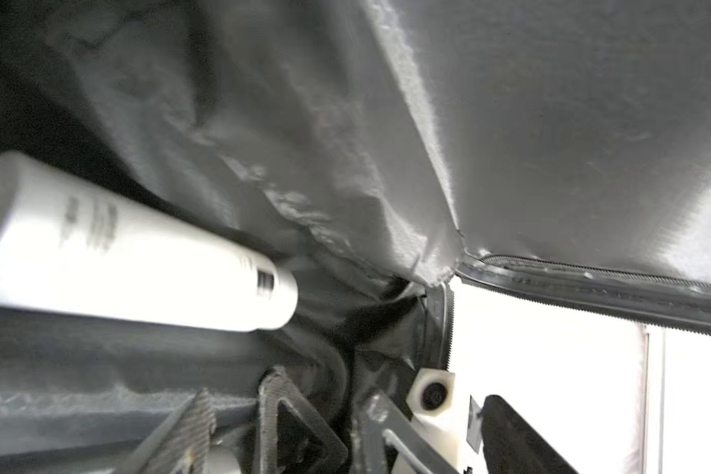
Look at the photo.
To bring the black-lined luggage horizontally closer to the white tube, is moving it leftward in the image the wrong way?

no

In the picture, if the white tube slid a little to the right, would the sideways gap between the white tube and the black-lined luggage widen?

no

